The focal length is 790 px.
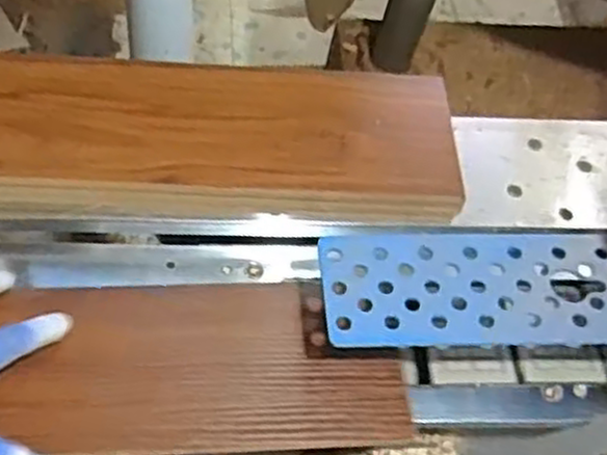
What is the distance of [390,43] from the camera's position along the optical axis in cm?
112.5

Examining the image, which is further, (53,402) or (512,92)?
(512,92)

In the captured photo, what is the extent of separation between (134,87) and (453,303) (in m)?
0.271

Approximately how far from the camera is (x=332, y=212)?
57.1cm

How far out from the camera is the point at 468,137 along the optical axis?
648mm

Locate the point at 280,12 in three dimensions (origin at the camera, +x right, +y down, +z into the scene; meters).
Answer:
(-0.065, -0.582, 2.164)

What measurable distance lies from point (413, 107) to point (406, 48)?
54.4 cm

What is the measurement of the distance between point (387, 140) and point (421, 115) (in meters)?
0.038

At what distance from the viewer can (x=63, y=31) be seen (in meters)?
2.068

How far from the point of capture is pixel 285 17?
85.59 inches

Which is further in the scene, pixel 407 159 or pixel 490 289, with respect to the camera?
pixel 407 159

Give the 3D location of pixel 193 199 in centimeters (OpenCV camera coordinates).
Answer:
(-7.8, -1.9, 55.6)

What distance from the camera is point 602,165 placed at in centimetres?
65.6

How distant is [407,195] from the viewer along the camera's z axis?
1.898ft

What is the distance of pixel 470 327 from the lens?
511mm

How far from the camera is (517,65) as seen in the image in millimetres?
1249

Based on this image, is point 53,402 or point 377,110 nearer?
point 53,402

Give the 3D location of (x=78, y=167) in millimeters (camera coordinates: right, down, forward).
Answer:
(-156, -42, 538)

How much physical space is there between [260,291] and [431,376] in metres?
0.134

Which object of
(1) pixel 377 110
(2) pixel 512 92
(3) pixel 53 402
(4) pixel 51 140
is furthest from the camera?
(2) pixel 512 92

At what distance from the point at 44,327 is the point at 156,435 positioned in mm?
100

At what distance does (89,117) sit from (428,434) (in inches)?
13.46

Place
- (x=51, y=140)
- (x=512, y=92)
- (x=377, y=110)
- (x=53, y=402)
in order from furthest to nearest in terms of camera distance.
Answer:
(x=512, y=92), (x=377, y=110), (x=51, y=140), (x=53, y=402)
